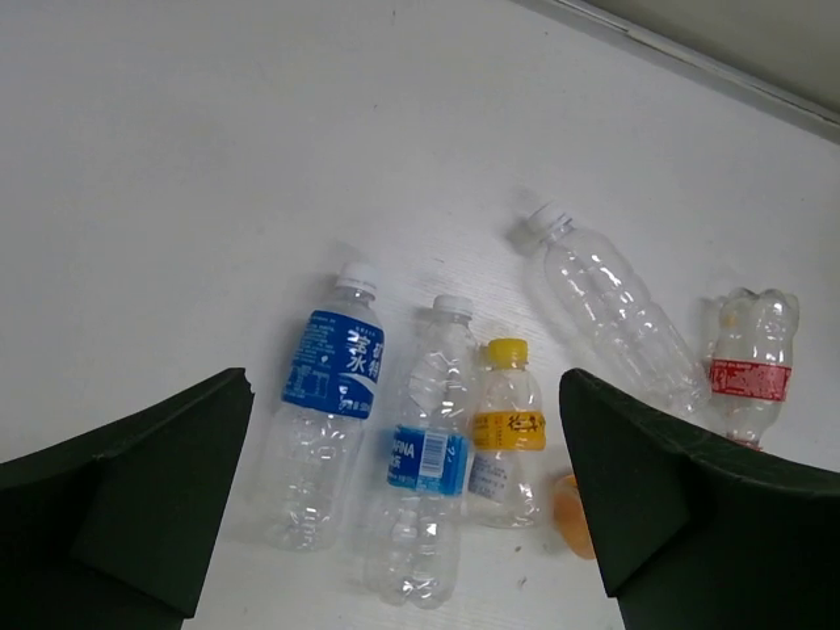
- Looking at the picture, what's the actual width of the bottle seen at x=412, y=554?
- 5.4 centimetres
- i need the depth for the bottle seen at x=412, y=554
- 41.0 centimetres
